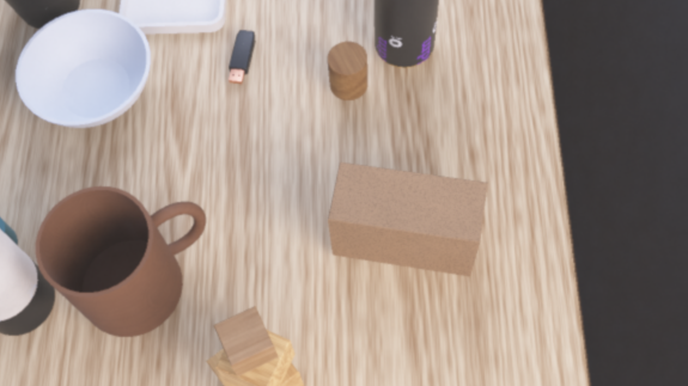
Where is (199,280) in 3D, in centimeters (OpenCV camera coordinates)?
(-11.7, 7.0, 67.8)

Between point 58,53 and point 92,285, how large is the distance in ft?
0.735

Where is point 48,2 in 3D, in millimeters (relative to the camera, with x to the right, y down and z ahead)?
(-264, -170, 755)

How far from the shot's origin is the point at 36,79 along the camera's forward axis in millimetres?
742

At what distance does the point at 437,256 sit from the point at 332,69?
7.21 inches

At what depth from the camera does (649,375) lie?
42.89 inches

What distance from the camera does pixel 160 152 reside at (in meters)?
0.730

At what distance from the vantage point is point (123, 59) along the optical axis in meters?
0.764

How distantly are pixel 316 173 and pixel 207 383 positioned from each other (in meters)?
0.195

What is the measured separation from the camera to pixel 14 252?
603 millimetres

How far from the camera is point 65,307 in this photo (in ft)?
2.204

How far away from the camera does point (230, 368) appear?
55.9 centimetres

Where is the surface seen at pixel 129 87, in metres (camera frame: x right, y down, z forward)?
(-0.191, -0.094, 0.754)

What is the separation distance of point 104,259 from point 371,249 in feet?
0.718

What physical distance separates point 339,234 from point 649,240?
58.6 centimetres

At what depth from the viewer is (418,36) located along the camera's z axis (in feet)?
2.342

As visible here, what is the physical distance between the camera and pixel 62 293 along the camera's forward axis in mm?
578
